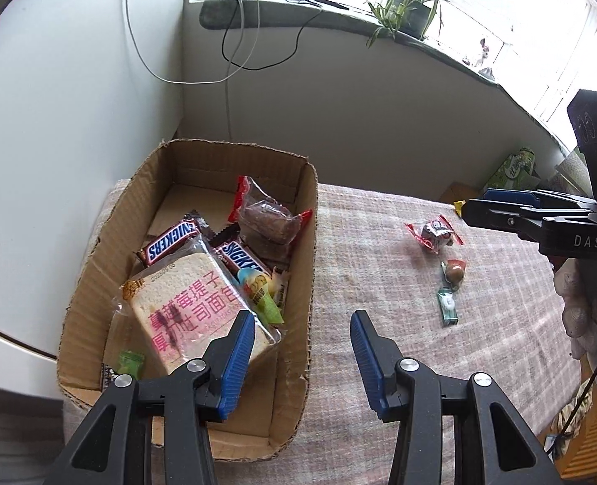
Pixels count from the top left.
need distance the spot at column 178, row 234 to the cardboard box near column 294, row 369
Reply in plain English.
roughly 15.2cm
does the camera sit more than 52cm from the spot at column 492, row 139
yes
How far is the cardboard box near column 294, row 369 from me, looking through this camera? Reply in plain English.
Looks like 15.8cm.
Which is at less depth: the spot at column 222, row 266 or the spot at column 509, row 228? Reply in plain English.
The spot at column 509, row 228, I think.
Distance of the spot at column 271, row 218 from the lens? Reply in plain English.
Close to 21.8cm.
